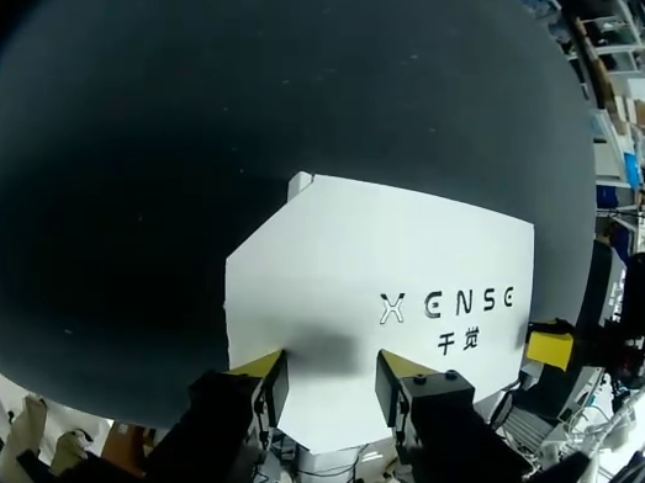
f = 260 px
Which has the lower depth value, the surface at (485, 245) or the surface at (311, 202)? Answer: The surface at (311, 202)
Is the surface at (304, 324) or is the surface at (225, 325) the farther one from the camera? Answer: The surface at (225, 325)
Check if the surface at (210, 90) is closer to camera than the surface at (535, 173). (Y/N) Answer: Y
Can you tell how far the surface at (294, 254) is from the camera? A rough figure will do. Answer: 118 millimeters
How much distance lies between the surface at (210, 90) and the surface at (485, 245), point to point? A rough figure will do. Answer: 207 millimeters
